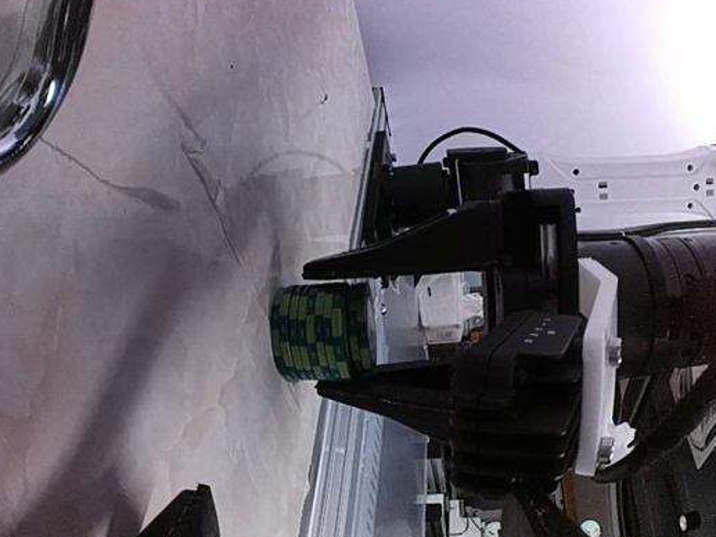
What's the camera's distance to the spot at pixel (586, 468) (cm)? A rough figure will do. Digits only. 10
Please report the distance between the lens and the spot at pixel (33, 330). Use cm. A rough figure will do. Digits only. 7
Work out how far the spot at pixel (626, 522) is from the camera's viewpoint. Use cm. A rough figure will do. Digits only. 325
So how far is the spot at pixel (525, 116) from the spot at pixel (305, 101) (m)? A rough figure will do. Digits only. 0.46
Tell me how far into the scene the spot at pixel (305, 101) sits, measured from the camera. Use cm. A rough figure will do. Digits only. 26
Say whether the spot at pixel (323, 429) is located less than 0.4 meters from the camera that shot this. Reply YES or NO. YES
